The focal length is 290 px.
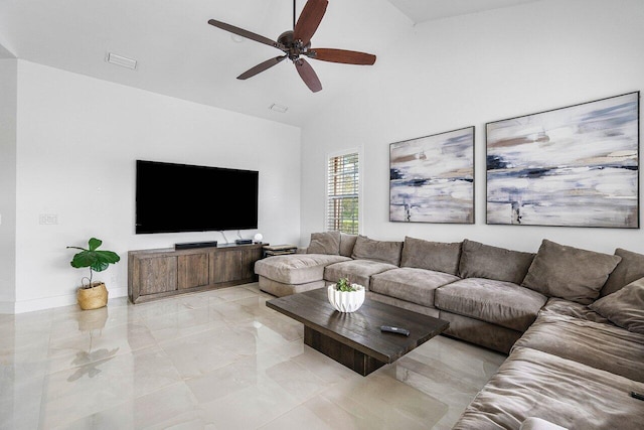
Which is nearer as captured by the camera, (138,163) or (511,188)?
(511,188)

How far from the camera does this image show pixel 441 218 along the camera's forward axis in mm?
3844

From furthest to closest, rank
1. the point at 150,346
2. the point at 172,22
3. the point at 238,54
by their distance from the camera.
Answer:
the point at 238,54 → the point at 172,22 → the point at 150,346

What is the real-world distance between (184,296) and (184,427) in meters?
2.71

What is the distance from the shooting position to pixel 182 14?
10.3 ft

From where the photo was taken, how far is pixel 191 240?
465 centimetres

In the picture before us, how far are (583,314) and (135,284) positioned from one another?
4.61 m

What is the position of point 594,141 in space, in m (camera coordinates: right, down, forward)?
(2.53, -0.68, 2.70)

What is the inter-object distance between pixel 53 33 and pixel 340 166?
3993 millimetres

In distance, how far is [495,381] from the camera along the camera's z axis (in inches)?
52.9

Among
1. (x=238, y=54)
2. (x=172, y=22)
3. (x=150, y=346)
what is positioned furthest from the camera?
(x=238, y=54)

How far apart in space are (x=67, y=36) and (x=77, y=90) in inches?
29.1

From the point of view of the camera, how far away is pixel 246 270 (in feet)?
15.5

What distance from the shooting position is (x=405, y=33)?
4152 millimetres

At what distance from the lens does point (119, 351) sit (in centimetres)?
245

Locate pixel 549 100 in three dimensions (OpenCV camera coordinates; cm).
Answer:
(233, -117, 297)

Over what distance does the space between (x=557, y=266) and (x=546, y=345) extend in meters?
1.21

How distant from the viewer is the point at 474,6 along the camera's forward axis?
3367 millimetres

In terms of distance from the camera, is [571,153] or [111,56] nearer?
[571,153]

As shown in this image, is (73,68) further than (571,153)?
Yes

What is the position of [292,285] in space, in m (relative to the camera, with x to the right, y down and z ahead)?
(-0.39, 0.92, 3.81)

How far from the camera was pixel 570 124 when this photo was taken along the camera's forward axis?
2.83 m

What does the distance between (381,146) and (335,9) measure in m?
1.93
